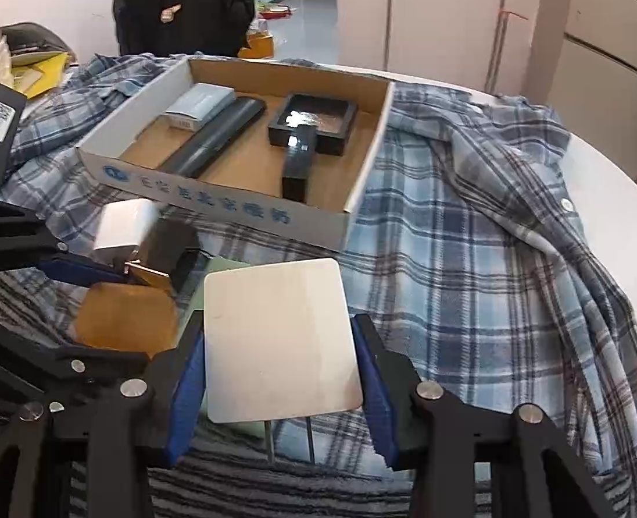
<question>Please give distance of the point at (355, 298) from the point at (318, 13). (in inches) Roughly is fine. Don't use digits.</question>
<answer>one hundred thirty-eight inches</answer>
<question>In this image, which is closer: the point at (472, 286) or the point at (406, 21)?</question>
<answer>the point at (472, 286)</answer>
<question>Say which is more distant from the camera: the point at (355, 298) or the point at (318, 13).</question>
<answer>the point at (318, 13)</answer>
<question>Depth estimate for the point at (360, 336), please. (in inches) Roughly is fine. Don't use digits.</question>
<answer>four inches</answer>
<question>Where along the depth axis is the point at (568, 171), counting from the camera? (in inches) Roughly is fine. Don't use digits.</question>
<answer>twelve inches</answer>
